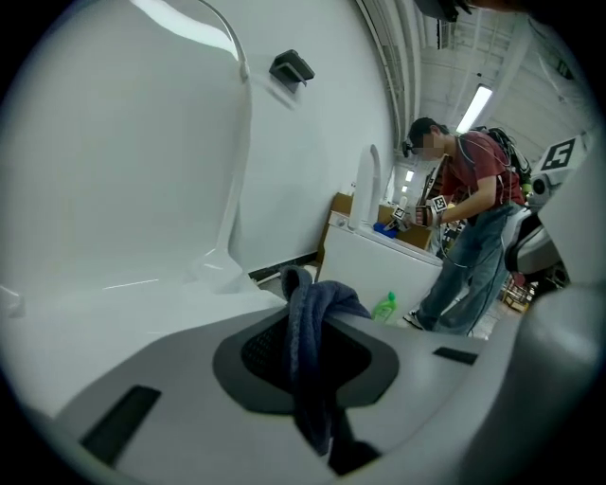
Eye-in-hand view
- closest to lens, the point at (376,149) or the point at (204,158): The point at (204,158).
- foreground pick, the point at (196,192) vs the point at (385,126): The point at (196,192).
- 3D distance between the point at (204,158) and the point at (385,126): 3.03 m.
- the point at (283,181)-the point at (247,179) closer to camera: The point at (247,179).
- the point at (189,180) range from camera: 0.13 m.
